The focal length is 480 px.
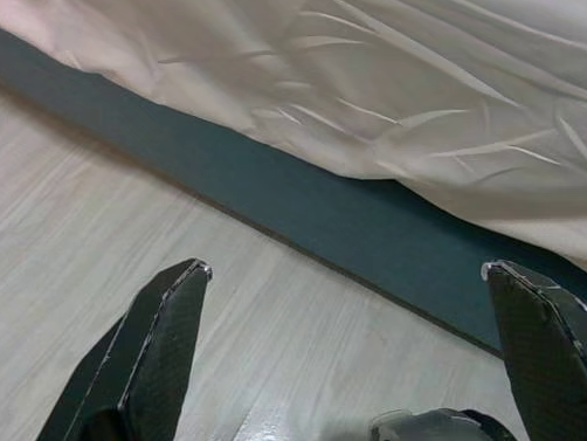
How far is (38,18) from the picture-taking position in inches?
17.36

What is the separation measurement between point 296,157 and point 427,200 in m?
0.113

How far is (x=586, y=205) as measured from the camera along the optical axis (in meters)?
0.280

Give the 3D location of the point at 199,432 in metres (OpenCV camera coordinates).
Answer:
(-0.101, 0.228, 0.527)

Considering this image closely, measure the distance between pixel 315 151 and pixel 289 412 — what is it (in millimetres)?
316

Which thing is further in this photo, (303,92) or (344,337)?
(344,337)

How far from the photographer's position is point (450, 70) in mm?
269

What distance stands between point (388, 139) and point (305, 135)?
7.2 centimetres

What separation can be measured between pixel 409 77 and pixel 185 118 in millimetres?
245

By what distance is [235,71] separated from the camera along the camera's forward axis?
366 mm

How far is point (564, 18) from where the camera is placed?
0.726ft

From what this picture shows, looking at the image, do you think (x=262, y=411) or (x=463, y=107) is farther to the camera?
(x=262, y=411)

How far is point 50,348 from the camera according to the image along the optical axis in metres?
0.555

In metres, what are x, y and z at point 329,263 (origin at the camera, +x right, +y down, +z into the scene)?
(0.047, 0.056, 0.628)

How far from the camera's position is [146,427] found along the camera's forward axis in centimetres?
7.6

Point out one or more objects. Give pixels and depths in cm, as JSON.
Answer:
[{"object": "floor", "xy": [63, 248], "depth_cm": 62.4}]

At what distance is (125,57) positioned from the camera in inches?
16.33

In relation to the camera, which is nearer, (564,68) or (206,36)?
(564,68)
